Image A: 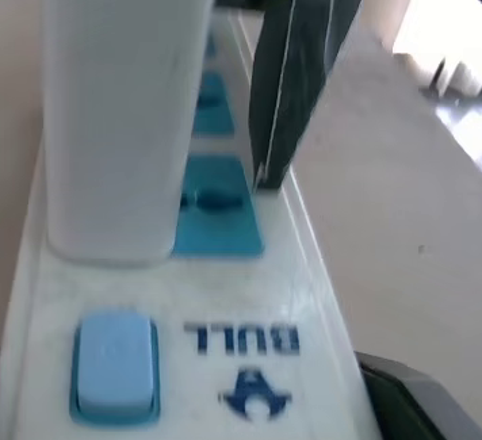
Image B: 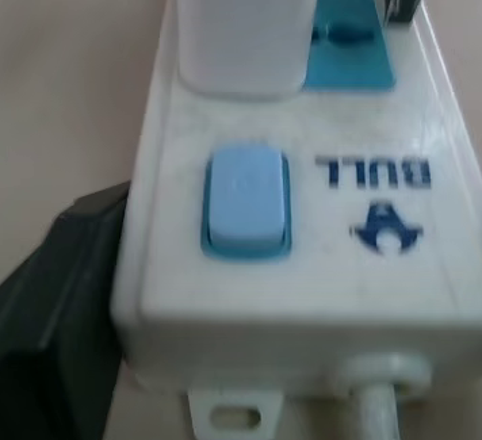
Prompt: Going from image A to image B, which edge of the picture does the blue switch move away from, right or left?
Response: left

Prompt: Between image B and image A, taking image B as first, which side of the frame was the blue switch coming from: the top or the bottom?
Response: the top

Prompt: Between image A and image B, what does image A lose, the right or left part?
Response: left

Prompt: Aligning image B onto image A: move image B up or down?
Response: down

